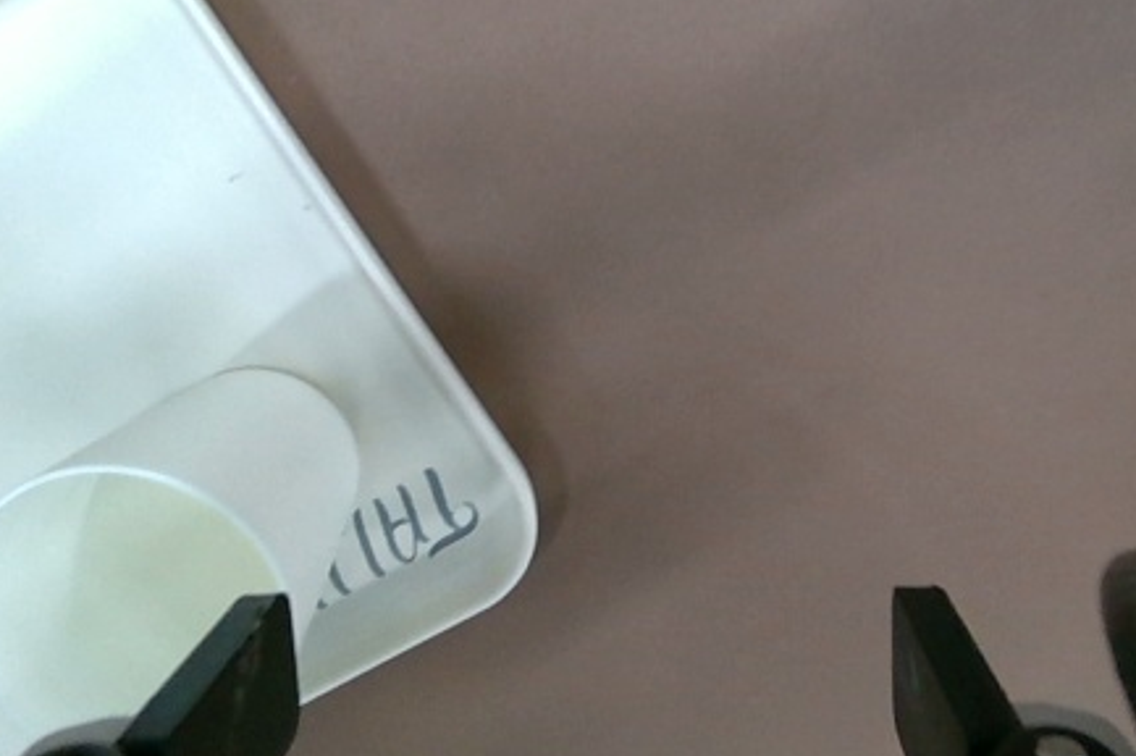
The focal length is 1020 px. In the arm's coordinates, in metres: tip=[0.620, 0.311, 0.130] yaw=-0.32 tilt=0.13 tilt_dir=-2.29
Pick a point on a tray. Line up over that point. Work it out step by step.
Tray: at (72, 216)
Spot straight below the gripper: (640, 334)
Error right in the picture: about -0.160 m
Error up in the picture: about 0.037 m
Picture right, in the arm's axes = (cos(yaw), sin(yaw)) = (cos(-0.32), sin(-0.32)) = (0.949, -0.315)
Picture up, in the arm's axes = (-sin(yaw), cos(yaw)) = (0.315, 0.949)
Move = error right * picture right + error up * picture up = -0.160 * (0.949, -0.315) + 0.037 * (0.315, 0.949) = (-0.140, 0.086) m
New position = tip + move = (0.620, 0.311) + (-0.140, 0.086) = (0.480, 0.397) m
Length of the move = sqrt((-0.140)^2 + 0.086^2) = 0.164 m
Lined up before moving (within 0.02 m)? 0.164 >= 0.02, so no
